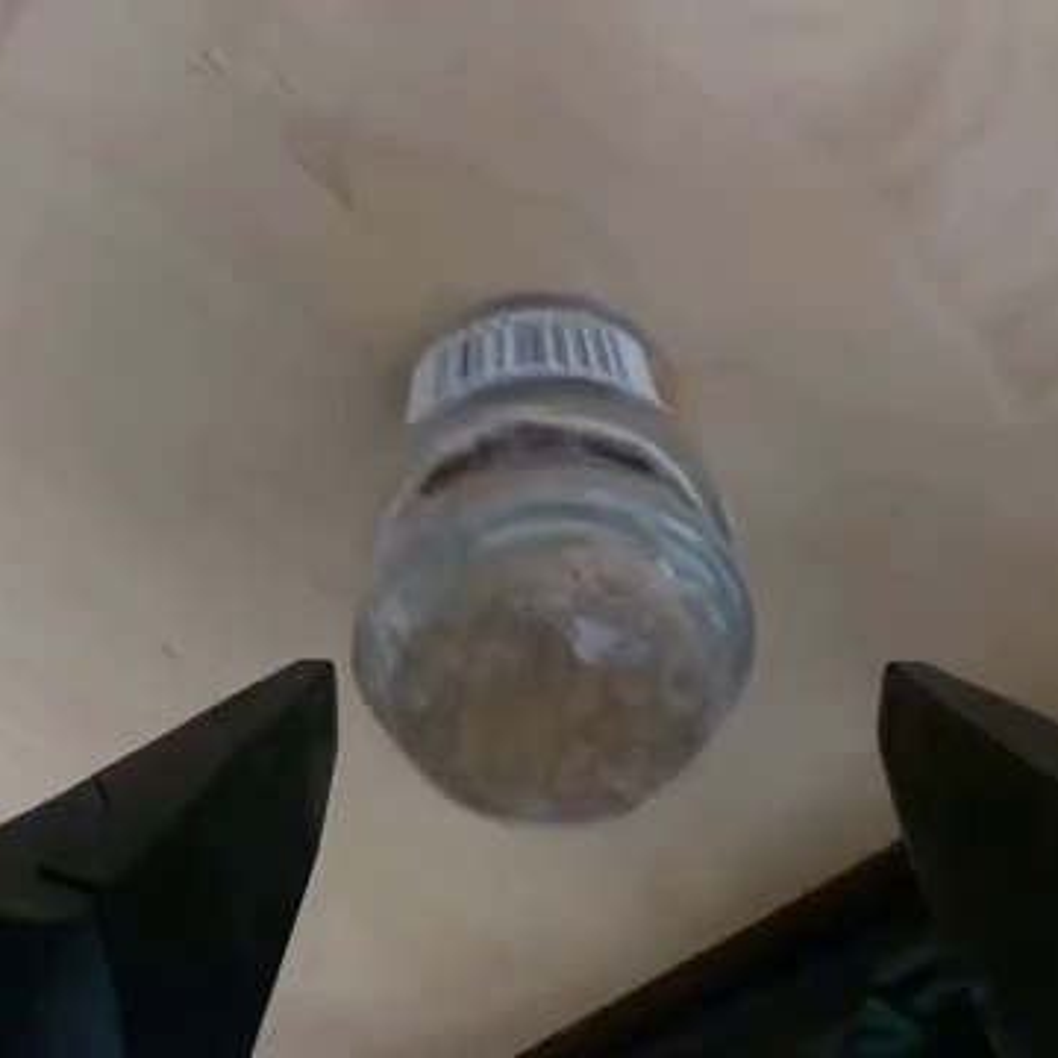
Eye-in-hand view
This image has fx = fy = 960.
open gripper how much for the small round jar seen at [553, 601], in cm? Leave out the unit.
3.6
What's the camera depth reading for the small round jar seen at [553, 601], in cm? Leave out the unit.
8.0
